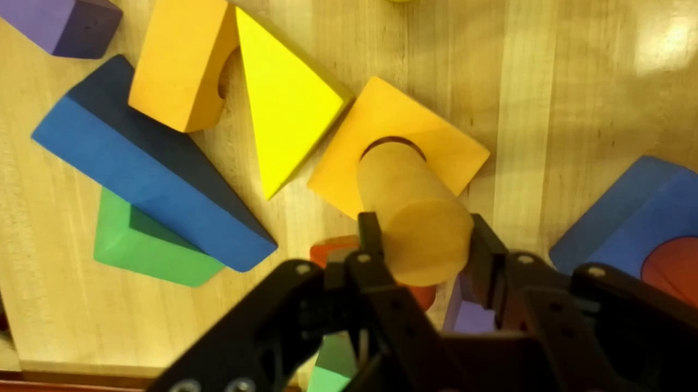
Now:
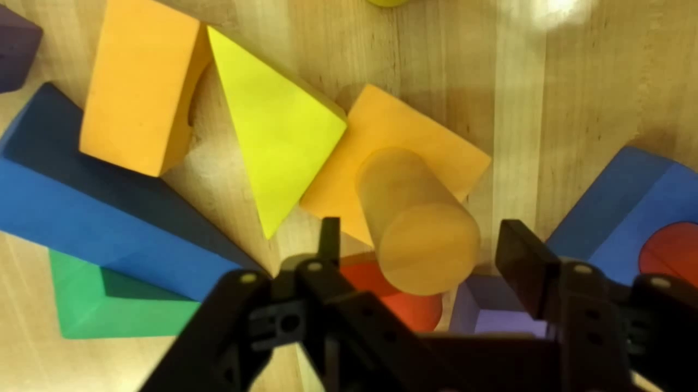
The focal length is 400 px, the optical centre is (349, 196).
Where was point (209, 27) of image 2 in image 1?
[237, 7]
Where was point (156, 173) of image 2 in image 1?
[182, 129]
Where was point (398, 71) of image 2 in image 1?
[406, 62]
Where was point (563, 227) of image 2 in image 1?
[568, 235]
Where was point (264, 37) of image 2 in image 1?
[290, 25]
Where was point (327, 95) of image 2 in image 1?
[338, 79]
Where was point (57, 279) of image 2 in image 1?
[101, 214]
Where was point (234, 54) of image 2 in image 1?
[255, 32]
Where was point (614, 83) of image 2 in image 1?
[630, 87]
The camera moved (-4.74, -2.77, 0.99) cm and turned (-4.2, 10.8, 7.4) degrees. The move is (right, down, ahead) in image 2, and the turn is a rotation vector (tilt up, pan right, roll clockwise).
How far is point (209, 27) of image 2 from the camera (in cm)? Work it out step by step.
Same point in image 1: (237, 7)
Lens distortion: small
Corrected for the turn = (237, 7) rotated by (4.2, -10.8, -7.4) degrees = (114, -25)
Disparity in x = 114 - 209 = -95 px
Pixels from centre = 114 - 349 = -235 px
Depth = (focal length · move right - pixels from centre · move ahead) / disparity = (400 · (-4.74) - (-235) · 0.99) / (-95) = (-1896 - (-232.65)) / (-95) = -1663.35 / (-95) = 17.5 cm
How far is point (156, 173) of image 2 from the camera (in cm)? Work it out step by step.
Same point in image 1: (182, 129)
Lens distortion: small
Corrected for the turn = (182, 129) rotated by (4.2, -10.8, -7.4) degrees = (71, 120)
Disparity in x = 71 - 156 = -85 px
Pixels from centre = 71 - 349 = -278 px
Depth = (focal length · move right - pixels from centre · move ahead) / disparity = (400 · (-4.74) - (-278) · 0.99) / (-85) = (-1896 - (-275.22)) / (-85) = -1620.78 / (-85) = 19.1 cm
